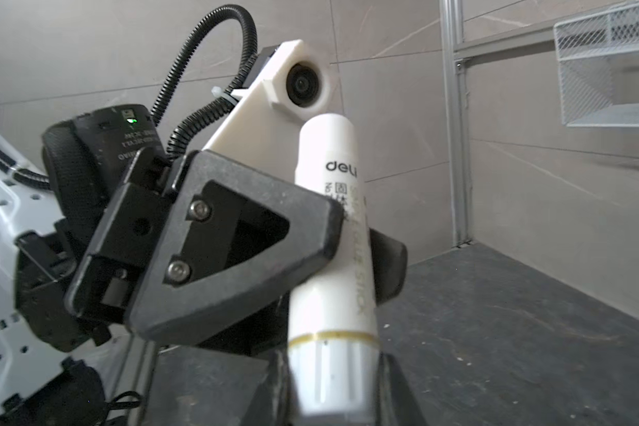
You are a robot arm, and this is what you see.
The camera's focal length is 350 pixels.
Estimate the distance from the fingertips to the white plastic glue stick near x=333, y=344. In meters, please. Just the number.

0.013

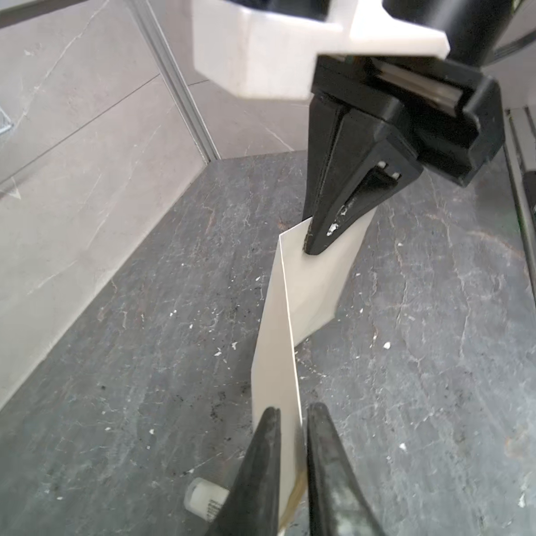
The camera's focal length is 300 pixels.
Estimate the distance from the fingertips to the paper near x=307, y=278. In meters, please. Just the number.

0.111

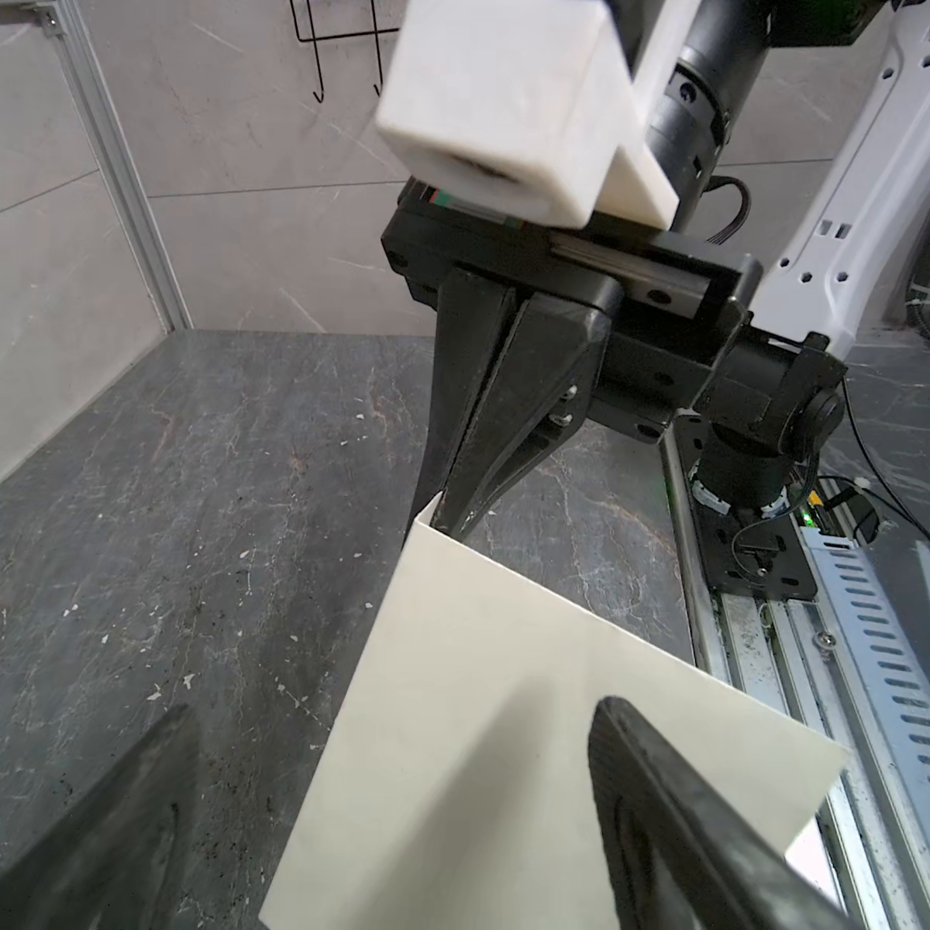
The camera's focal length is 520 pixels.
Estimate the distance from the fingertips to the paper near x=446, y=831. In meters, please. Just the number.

0.055

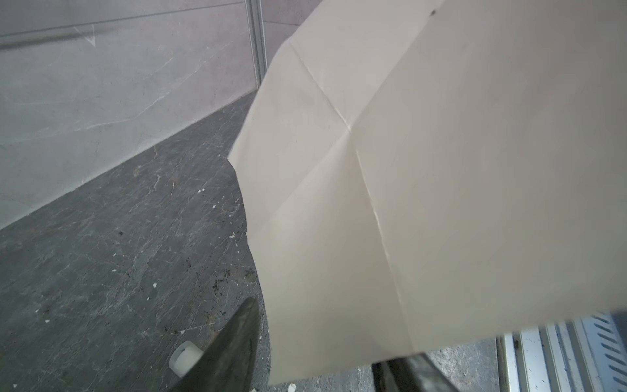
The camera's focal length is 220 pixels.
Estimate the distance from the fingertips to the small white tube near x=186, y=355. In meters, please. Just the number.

0.216

